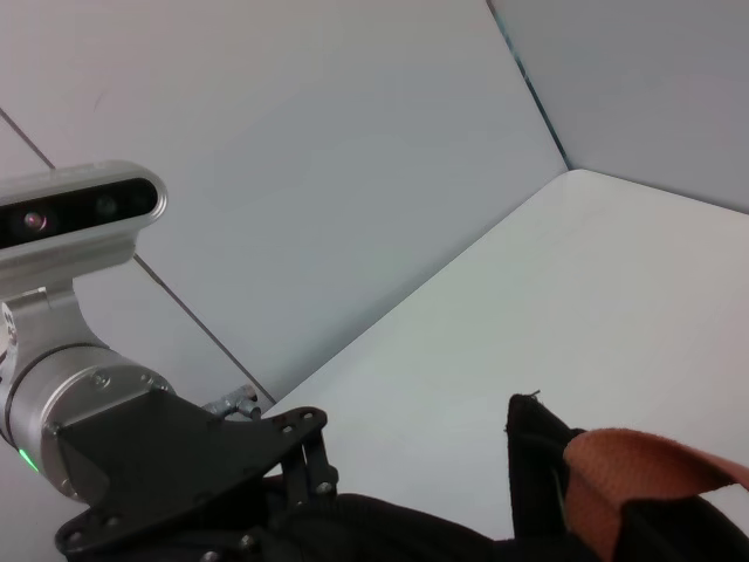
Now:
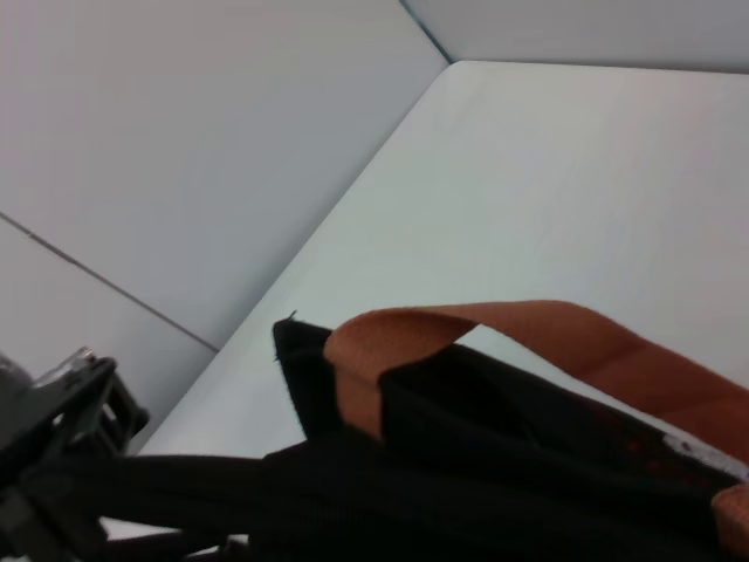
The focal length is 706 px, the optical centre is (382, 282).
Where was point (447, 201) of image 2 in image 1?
[548, 309]
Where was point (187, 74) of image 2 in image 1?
[316, 124]
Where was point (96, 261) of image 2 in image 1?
[181, 282]
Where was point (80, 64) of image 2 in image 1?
[219, 93]
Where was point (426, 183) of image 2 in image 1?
[527, 283]
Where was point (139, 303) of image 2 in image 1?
[209, 333]
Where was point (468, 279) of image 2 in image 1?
[561, 399]
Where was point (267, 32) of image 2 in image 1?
[402, 100]
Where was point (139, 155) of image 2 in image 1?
[250, 190]
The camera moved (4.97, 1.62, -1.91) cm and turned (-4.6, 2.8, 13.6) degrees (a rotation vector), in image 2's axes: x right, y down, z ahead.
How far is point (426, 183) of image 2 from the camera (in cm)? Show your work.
In image 1: (527, 283)
Lens distortion: small
Without the rotation = (527, 283) rotated by (4.6, -2.8, -13.6) degrees = (482, 197)
Parallax in x = 482 − 426 = 56 px
Pixels from centre = 482 − 382 = 100 px
Depth = (focal length × move right − pixels from centre × move ahead) ÷ parallax = (706 × 4.97 − 100 × (-1.91)) ÷ 56 = (3508.82 − (-191)) ÷ 56 = 3699.82 ÷ 56 = 66.1 cm
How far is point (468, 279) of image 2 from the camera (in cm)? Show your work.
In image 1: (561, 399)
Lens distortion: small
Without the rotation = (561, 399) rotated by (4.6, -2.8, -13.6) degrees = (539, 301)
Parallax in x = 539 − 468 = 71 px
Pixels from centre = 539 − 382 = 157 px
Depth = (focal length × move right − pixels from centre × move ahead) ÷ parallax = (706 × 4.97 − 157 × (-1.91)) ÷ 71 = (3508.82 − (-299.87)) ÷ 71 = 3808.69 ÷ 71 = 53.6 cm
